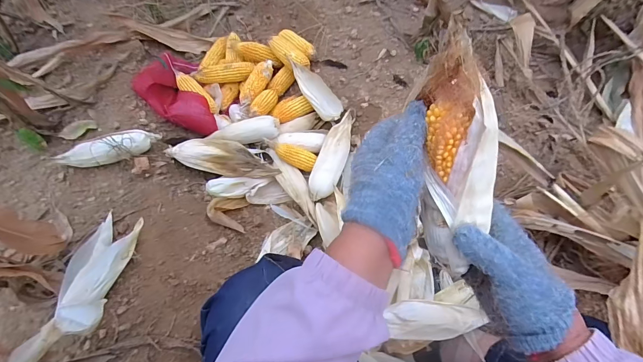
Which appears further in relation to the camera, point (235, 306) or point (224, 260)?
point (224, 260)

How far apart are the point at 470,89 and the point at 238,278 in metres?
0.288

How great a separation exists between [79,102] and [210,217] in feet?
1.630

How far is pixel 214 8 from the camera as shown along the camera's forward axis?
127.0 centimetres

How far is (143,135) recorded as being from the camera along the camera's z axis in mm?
795

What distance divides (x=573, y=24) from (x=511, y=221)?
1082mm

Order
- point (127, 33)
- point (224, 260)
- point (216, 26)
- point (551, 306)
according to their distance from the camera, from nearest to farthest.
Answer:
point (551, 306)
point (224, 260)
point (127, 33)
point (216, 26)

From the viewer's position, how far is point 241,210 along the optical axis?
0.854 meters

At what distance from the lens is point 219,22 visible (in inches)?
48.69

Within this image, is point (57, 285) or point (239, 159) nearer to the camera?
point (57, 285)

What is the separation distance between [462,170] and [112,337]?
0.692 m

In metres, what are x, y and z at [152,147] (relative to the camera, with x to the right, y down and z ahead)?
(-0.437, -0.087, 0.844)

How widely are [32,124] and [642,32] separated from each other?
168.1 cm

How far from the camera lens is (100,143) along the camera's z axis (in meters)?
0.711

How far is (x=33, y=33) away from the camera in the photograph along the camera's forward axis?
106.2 cm

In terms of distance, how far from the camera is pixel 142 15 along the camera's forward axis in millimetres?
1102

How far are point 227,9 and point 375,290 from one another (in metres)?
1.323

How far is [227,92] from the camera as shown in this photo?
1.008 meters

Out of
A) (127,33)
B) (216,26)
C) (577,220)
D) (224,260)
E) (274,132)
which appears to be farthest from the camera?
(216,26)

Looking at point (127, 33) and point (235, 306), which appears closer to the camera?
point (235, 306)

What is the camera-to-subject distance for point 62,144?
2.790 feet

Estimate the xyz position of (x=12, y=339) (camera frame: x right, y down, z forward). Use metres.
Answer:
(-0.623, 0.320, 0.660)

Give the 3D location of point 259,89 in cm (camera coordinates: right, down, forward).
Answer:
(-18.2, -26.7, 95.7)
